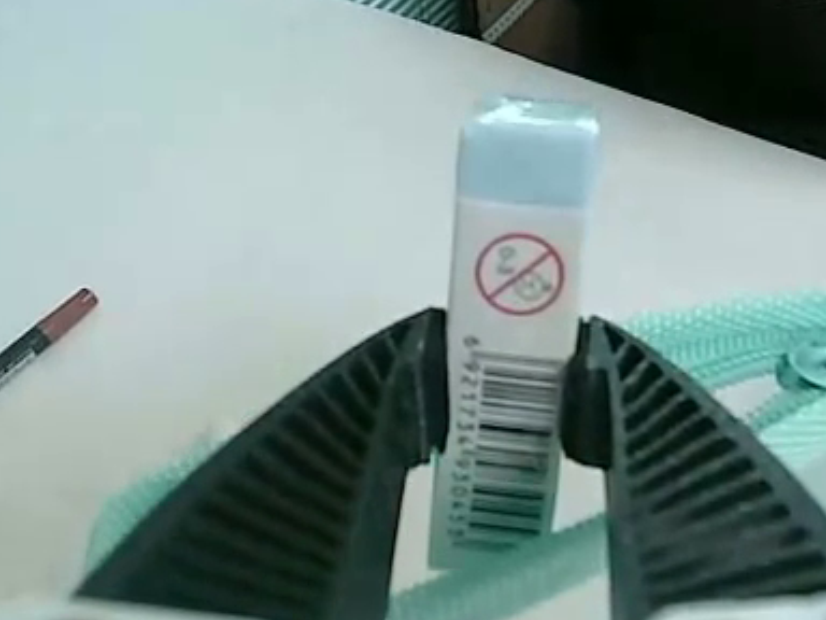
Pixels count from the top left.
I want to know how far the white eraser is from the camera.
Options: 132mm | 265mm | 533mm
132mm
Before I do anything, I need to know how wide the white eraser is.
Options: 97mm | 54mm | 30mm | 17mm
17mm
